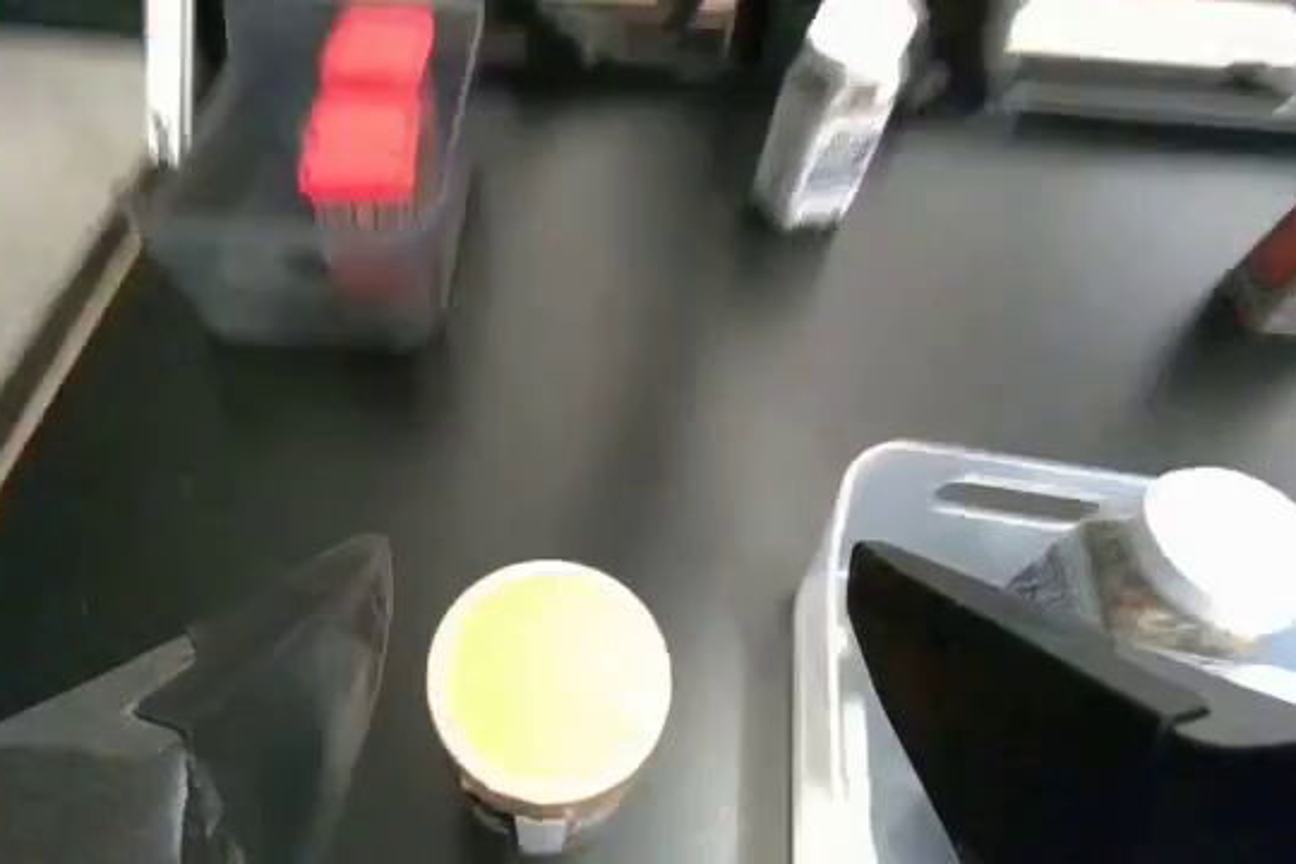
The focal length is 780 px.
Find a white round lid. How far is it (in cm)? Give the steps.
Pixel: (1222, 538)
Edges: (1221, 469), (1221, 627)
Size in pixels = 627 − 469 = 158 px
Physical size ≈ 4.3 cm
Depth = focal length × physical size ÷ size in pixels = 780 × 4.3 ÷ 158 = 21.2 cm
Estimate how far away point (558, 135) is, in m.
0.482
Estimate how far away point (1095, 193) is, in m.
0.468
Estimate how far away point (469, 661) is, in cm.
18.5
